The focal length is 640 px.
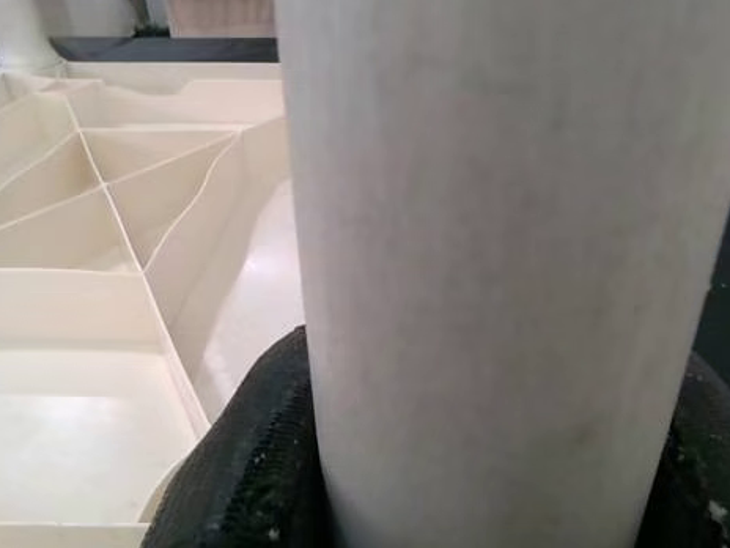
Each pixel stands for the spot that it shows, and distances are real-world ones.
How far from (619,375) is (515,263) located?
0.044ft

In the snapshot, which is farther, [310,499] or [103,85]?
[103,85]

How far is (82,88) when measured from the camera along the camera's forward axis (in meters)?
0.388

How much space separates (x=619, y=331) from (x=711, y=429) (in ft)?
0.067

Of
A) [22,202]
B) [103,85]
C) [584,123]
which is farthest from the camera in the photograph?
[103,85]

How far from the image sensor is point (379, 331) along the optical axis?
2.11 inches

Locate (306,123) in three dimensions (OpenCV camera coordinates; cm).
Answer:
(-0.5, -1.3, 5.6)

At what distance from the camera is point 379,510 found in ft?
0.199

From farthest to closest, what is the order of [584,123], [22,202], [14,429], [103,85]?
[103,85] > [22,202] > [14,429] > [584,123]

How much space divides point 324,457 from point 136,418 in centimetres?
14.7

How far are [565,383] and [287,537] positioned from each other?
0.029 m

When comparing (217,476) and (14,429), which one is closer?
(217,476)

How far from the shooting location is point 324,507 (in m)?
0.067

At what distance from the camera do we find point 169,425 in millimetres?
192

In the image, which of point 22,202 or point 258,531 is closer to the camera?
point 258,531

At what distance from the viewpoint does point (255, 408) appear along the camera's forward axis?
2.70 inches

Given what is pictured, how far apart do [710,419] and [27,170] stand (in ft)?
1.005

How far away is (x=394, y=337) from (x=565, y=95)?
0.080ft

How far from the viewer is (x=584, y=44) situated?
0.050m

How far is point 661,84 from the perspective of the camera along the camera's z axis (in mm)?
51

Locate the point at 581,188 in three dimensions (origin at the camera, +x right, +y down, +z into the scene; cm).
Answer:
(1.8, -0.7, 5.0)

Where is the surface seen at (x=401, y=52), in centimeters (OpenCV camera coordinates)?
(0.3, -1.8, 5.2)

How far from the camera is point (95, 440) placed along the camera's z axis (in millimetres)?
189
